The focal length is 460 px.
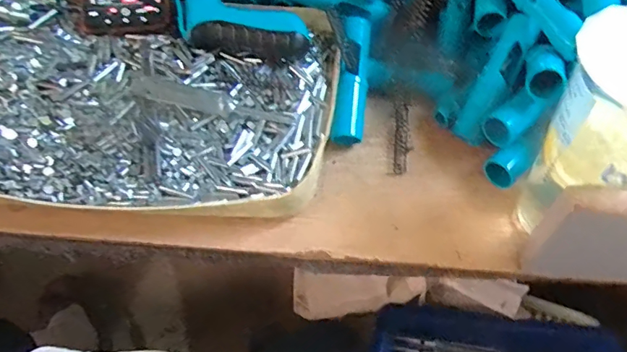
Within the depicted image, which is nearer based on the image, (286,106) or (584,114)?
(584,114)

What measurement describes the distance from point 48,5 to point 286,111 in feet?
0.851

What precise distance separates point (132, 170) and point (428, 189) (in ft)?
0.800

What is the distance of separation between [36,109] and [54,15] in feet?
0.389

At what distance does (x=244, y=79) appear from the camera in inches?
16.73

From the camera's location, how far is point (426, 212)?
1.274 feet

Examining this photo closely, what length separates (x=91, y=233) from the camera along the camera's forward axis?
401 millimetres

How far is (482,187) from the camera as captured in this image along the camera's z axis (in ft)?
1.310

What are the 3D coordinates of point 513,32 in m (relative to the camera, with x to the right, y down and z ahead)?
(0.180, -0.129, 0.389)

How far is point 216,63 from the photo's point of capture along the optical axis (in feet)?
1.425

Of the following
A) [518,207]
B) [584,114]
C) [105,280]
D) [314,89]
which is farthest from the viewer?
[105,280]

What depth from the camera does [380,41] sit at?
46.0 centimetres

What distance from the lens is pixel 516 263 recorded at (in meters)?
0.357

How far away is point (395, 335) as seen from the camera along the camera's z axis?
1.792 ft

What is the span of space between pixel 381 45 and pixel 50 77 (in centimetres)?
29.6

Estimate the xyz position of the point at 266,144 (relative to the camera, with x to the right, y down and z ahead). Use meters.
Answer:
(-0.037, -0.027, 0.396)

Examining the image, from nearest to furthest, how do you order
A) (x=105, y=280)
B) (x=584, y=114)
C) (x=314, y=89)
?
(x=584, y=114), (x=314, y=89), (x=105, y=280)

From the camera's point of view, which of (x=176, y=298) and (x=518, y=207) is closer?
(x=518, y=207)

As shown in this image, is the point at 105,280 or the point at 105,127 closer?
the point at 105,127

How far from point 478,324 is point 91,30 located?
517mm

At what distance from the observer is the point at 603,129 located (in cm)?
28.4

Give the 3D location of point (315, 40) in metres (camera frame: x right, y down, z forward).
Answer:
(0.004, -0.136, 0.461)

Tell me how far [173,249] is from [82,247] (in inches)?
3.00
